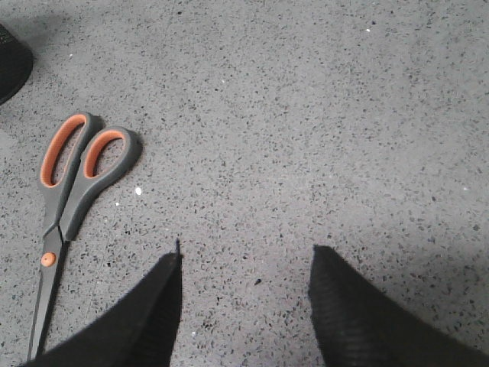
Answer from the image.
The scissors lies to the gripper's left.
The remaining forward travel before the fingers are even with the scissors is 0.16 m.
